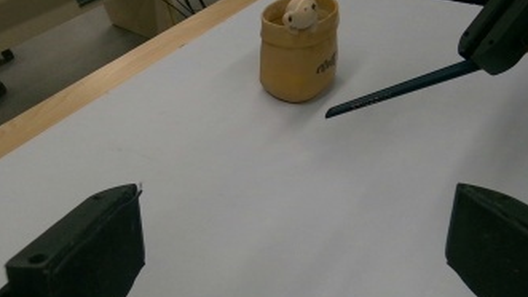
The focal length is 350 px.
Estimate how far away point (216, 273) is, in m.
0.24
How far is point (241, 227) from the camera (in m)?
0.26
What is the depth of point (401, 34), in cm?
42.2
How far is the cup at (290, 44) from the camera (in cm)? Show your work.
Actual span ≈ 7.2 cm
Edge pixels: (261, 43), (336, 47)
Span in the image = √((336 − 261)² + (47 − 43)²) = 75 px
Depth = focal length × actual span ÷ span in the image = 350 × 7.2 ÷ 75 = 33.6 cm
